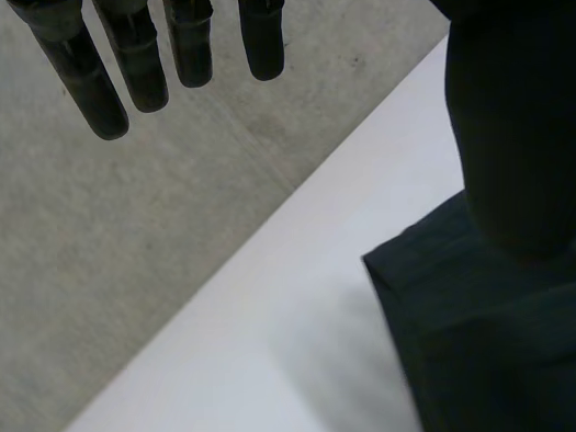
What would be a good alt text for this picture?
A robot hand's black fingers reach over a white surface with dark cloth on it, above a grey floor.
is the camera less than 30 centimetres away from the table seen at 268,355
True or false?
false
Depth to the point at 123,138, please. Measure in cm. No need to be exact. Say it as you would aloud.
fifty-six centimetres
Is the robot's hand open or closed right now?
Open, with the fingers extended.
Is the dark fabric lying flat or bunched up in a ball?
The part in view lies mostly flat, with some folds or creases.
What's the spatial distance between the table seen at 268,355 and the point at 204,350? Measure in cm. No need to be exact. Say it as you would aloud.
eleven centimetres
